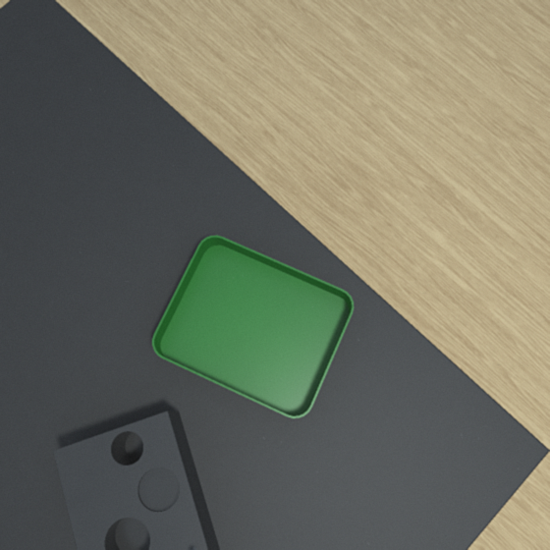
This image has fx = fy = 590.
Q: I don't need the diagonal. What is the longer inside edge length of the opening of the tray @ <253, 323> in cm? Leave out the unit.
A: 18.5
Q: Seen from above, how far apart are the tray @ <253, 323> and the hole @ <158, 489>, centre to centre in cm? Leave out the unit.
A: 19.2
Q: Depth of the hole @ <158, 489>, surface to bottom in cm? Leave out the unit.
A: 0.5
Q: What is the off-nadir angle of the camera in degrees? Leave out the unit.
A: 13
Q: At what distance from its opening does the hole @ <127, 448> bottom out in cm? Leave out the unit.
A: 5.5
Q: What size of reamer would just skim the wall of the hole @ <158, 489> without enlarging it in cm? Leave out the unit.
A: 4.2
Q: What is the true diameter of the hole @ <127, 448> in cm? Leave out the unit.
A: 3.3
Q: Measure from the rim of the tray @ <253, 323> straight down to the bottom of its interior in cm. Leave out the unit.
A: 3.3
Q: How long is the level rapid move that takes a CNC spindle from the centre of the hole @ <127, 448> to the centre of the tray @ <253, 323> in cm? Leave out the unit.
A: 18.0
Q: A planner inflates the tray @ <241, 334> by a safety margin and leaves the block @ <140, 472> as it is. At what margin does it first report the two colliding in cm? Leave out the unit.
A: 4.5
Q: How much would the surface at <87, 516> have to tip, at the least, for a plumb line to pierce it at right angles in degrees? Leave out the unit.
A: 0
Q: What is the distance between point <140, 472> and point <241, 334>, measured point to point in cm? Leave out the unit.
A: 18.5
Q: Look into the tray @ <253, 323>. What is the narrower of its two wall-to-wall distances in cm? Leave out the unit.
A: 14.7
